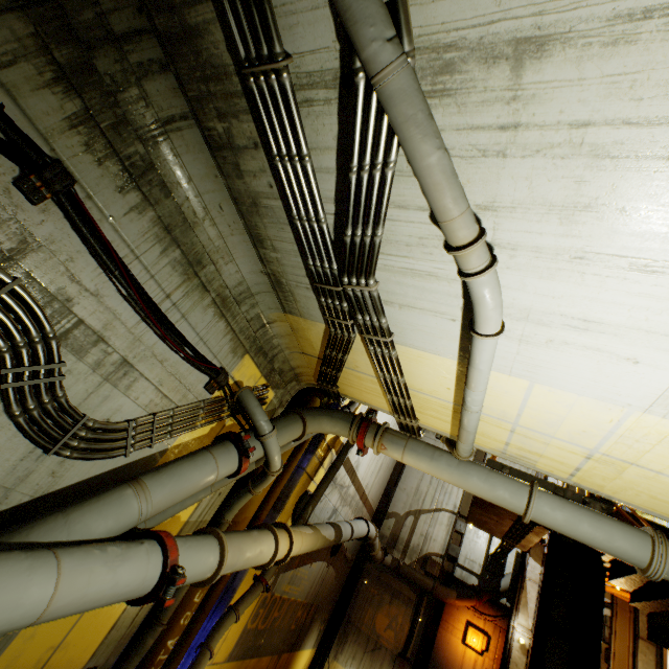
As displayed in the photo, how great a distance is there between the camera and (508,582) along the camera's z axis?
13031mm

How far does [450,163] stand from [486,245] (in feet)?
2.63

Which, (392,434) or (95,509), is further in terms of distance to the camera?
(392,434)

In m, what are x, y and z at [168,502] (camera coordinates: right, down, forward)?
(-1.90, 1.92, 3.83)

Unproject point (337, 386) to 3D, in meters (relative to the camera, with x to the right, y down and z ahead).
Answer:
(0.05, 0.99, 6.38)

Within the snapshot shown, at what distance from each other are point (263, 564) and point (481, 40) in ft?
21.6

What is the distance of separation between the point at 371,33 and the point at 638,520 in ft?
42.2

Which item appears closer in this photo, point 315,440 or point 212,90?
point 212,90

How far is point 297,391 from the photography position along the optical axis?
7016 millimetres

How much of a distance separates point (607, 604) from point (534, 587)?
388 cm

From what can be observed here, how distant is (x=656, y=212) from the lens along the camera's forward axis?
206cm

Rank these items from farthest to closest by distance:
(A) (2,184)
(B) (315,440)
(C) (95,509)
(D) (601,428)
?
(B) (315,440) > (D) (601,428) > (C) (95,509) > (A) (2,184)

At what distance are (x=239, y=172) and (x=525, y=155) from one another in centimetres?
269

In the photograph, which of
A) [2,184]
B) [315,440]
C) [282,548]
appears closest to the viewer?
[2,184]

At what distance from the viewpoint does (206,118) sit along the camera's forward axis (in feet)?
10.6

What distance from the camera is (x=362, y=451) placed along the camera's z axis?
6.48 metres

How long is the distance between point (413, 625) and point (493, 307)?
1562cm

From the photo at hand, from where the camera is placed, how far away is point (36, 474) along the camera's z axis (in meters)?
3.26

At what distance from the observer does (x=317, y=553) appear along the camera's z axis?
10594mm

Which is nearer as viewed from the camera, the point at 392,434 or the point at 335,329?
the point at 335,329

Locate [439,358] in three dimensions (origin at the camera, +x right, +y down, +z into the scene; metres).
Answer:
(1.32, 0.30, 4.21)

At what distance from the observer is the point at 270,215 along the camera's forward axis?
3811 mm

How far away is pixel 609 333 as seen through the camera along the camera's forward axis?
2822 millimetres
